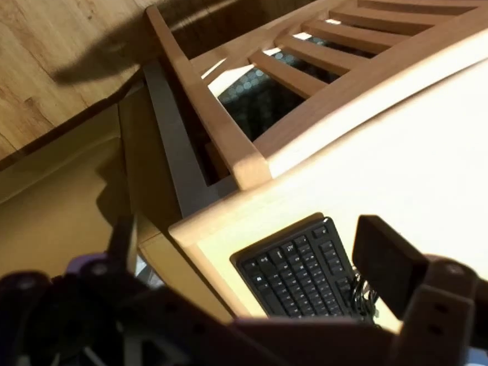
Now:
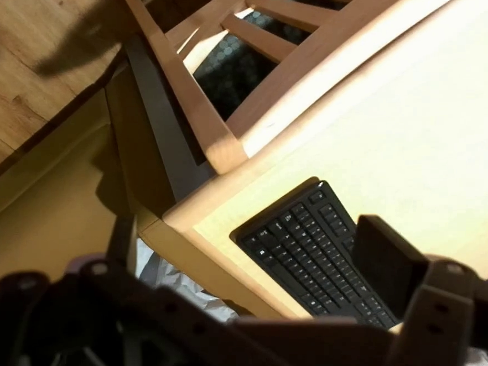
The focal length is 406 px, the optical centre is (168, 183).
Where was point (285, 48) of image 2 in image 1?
[316, 86]
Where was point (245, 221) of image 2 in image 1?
[247, 245]
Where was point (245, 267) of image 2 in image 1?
[238, 293]
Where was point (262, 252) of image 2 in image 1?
[259, 278]
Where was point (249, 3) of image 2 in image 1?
[278, 43]
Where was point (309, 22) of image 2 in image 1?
[340, 65]
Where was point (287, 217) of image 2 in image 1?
[289, 247]
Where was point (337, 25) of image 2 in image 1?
[370, 70]
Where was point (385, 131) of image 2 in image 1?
[391, 179]
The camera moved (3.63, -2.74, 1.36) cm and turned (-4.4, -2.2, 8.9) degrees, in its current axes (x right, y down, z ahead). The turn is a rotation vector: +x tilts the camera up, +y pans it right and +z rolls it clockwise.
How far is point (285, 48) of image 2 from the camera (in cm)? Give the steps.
Same point in image 1: (316, 86)
Lens distortion: small
Without the rotation = (316, 86) rotated by (4.4, 2.2, -8.9) degrees = (318, 27)
Parallax in x = 318 − 285 = 33 px
Pixels from centre = 318 − 168 = 150 px
Depth = (focal length × move right − pixels from centre × move ahead) / parallax = (406 × 3.63 − 150 × 1.36) / 33 = (1473.78 − 204) / 33 = 1269.78 / 33 = 38.5 cm
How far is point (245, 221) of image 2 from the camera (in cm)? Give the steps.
Same point in image 1: (247, 245)
Lens distortion: small
Without the rotation = (247, 245) rotated by (4.4, 2.2, -8.9) degrees = (269, 200)
Parallax in x = 269 − 245 = 24 px
Pixels from centre = 269 − 168 = 101 px
Depth = (focal length × move right − pixels from centre × move ahead) / parallax = (406 × 3.63 − 101 × 1.36) / 24 = (1473.78 − 137.36) / 24 = 1336.42 / 24 = 55.7 cm
